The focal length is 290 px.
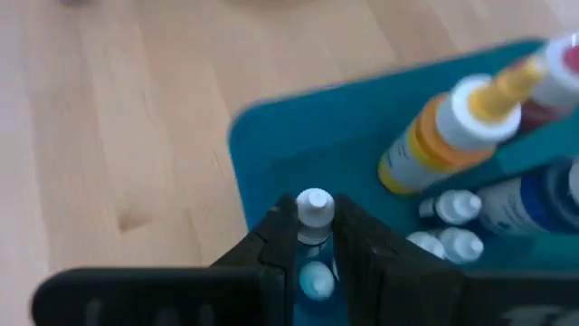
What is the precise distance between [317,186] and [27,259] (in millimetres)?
194

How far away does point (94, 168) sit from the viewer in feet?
0.675

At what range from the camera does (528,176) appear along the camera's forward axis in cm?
13.5

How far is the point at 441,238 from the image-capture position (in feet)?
0.509

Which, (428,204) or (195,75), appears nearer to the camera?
(428,204)

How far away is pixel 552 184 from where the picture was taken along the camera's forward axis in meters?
0.122

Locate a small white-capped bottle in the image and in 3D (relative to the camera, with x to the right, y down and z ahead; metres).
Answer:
(315, 207), at (0.009, 0.015, 0.097)

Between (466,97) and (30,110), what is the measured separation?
11.22 inches

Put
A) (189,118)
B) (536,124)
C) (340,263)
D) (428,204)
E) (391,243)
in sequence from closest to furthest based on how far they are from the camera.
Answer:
(391,243) → (340,263) → (536,124) → (428,204) → (189,118)

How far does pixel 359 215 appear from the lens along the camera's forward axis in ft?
0.286

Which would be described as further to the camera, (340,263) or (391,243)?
(340,263)

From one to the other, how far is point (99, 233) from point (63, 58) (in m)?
0.147

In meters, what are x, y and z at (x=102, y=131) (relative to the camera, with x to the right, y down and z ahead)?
(-0.136, -0.023, 0.214)

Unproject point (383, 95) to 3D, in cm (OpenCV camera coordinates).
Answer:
(5.4, -3.8, 16.6)

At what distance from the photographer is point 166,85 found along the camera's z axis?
0.737ft

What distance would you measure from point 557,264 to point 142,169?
278 mm

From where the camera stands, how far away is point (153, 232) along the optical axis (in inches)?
7.58

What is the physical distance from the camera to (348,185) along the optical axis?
20.0cm
